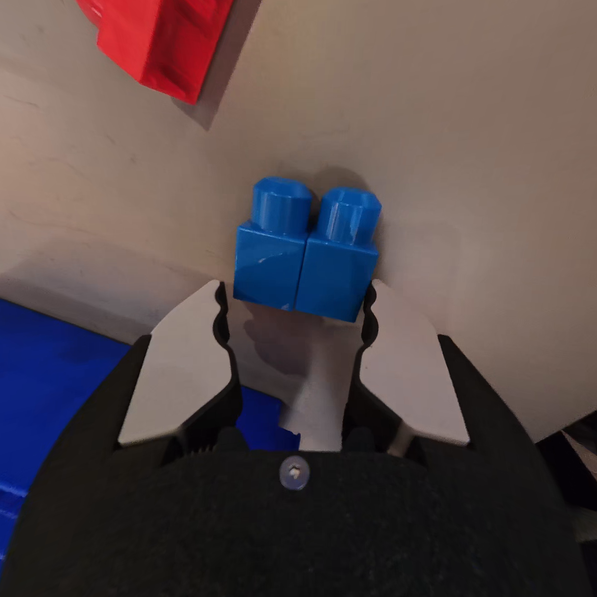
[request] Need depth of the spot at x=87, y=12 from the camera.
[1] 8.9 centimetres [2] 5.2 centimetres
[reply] 1
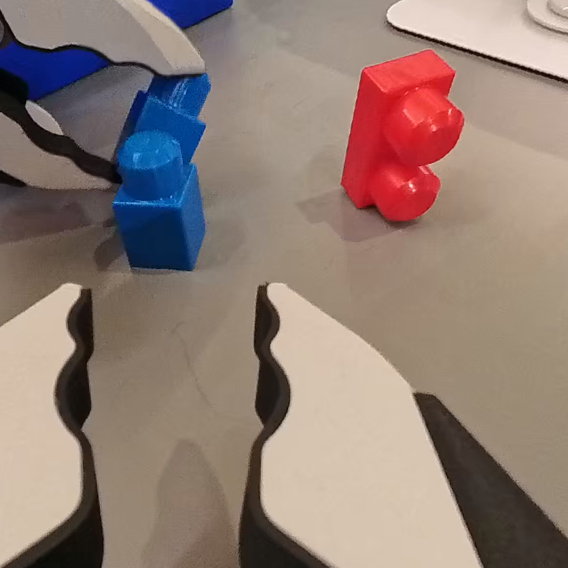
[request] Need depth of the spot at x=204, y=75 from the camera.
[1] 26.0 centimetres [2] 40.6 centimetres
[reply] 1
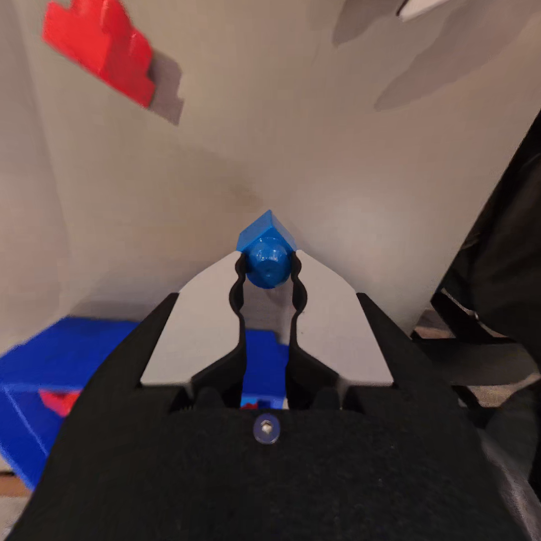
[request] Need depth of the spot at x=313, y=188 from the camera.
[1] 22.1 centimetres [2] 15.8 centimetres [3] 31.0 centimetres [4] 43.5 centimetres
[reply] 1
